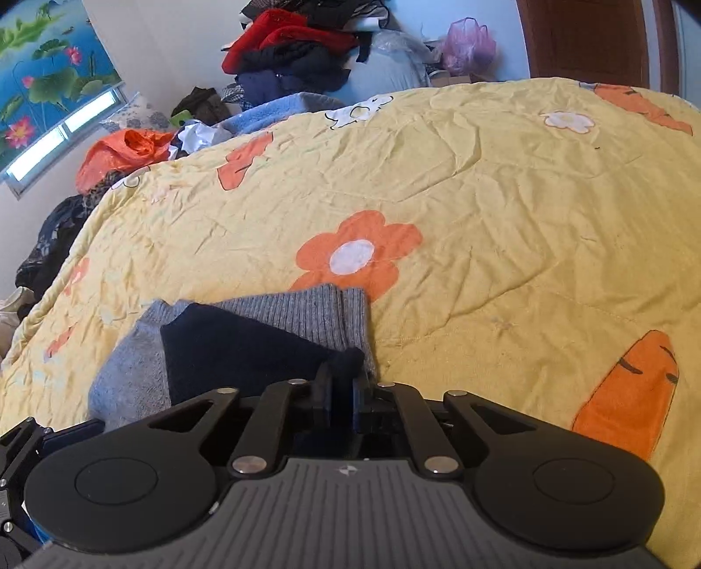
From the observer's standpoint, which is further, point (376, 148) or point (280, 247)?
point (376, 148)

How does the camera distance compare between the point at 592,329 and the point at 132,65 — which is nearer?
the point at 592,329

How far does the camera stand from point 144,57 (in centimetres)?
176.5

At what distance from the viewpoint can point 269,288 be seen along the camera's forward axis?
0.247m

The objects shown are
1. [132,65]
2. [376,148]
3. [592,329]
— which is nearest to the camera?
[592,329]

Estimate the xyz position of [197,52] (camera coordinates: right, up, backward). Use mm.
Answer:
(-1199, 1937, -1881)

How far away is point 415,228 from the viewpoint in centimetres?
23.5

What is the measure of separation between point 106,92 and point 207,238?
8.210 ft

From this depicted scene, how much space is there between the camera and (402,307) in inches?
7.45

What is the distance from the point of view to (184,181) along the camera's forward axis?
0.494m

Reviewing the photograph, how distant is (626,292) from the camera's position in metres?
0.135

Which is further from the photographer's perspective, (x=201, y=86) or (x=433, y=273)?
(x=201, y=86)

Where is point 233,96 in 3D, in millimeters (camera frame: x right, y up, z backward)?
(-574, 1000, -1364)

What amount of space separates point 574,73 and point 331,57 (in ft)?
4.911

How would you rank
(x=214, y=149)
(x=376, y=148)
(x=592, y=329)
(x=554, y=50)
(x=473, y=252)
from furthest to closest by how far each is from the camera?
(x=554, y=50) → (x=214, y=149) → (x=376, y=148) → (x=473, y=252) → (x=592, y=329)

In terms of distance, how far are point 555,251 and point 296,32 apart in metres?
1.574

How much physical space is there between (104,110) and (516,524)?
2771 mm

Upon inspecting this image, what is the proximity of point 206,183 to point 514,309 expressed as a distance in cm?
45.0

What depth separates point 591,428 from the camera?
0.343 feet

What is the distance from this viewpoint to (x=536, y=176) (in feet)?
0.731

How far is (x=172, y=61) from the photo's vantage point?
1.962 metres

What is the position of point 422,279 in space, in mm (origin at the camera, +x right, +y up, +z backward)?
(46, 8, -198)

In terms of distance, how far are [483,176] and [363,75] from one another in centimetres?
147.0
